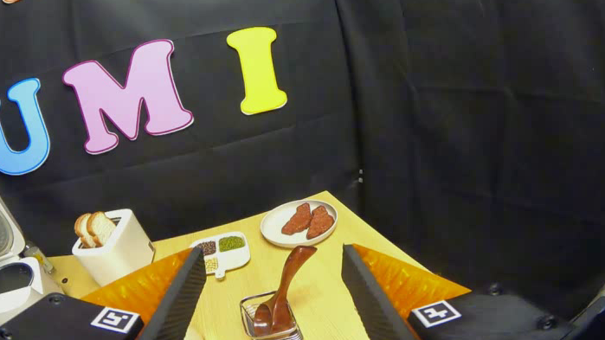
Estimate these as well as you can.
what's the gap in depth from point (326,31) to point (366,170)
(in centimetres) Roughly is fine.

19 centimeters.

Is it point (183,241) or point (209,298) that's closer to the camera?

Point (209,298).

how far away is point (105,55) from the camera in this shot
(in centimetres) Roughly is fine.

59 centimeters.

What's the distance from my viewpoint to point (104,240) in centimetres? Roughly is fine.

49 centimeters.

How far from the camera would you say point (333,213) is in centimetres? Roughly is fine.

69 centimeters.

